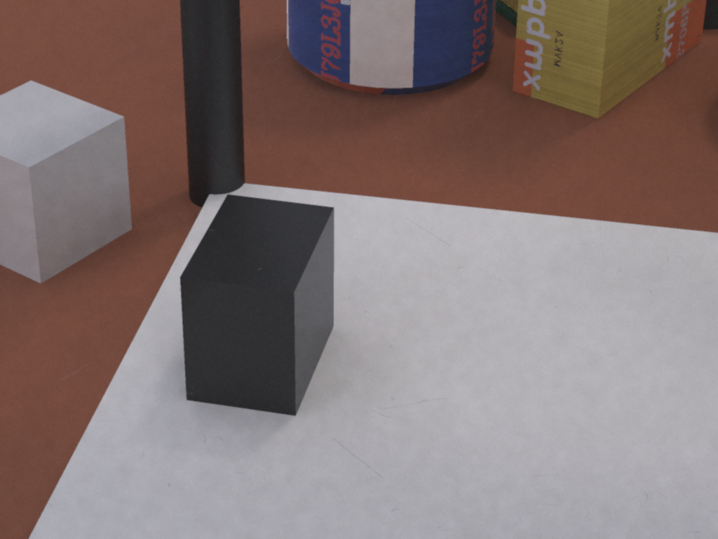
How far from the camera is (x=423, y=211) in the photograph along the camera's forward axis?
639 mm

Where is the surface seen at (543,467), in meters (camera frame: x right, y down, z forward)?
(0.053, 0.057, 0.518)

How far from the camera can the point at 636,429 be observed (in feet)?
1.75

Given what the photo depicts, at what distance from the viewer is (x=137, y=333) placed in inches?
22.55

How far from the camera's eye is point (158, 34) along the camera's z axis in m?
0.78

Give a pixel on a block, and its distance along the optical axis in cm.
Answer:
(258, 304), 51.8 cm

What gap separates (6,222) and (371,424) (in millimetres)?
155

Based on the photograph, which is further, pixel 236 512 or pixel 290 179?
pixel 290 179

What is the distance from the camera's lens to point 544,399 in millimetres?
545

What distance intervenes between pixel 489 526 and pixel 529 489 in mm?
20

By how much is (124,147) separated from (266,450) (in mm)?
147

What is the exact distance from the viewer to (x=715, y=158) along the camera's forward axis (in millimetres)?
686

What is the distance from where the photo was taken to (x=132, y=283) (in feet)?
2.00

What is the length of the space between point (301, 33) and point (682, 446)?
0.915 ft

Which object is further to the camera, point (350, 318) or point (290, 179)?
point (290, 179)

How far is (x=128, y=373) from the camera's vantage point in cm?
55.5

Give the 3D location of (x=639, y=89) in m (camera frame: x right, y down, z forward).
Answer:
(0.115, -0.074, 0.735)

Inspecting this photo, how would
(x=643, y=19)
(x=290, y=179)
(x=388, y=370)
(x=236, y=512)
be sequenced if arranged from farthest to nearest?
(x=643, y=19), (x=290, y=179), (x=388, y=370), (x=236, y=512)
